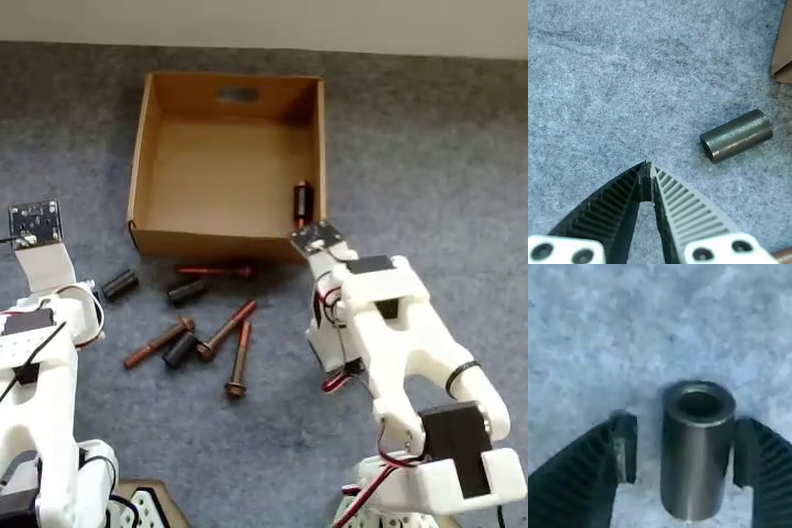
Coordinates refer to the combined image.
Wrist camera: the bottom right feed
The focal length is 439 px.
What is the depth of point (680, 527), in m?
0.148
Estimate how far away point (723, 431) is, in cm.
10.8
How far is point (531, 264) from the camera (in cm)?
10.6
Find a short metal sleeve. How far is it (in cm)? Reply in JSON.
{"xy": [697, 454], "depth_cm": 10.8}
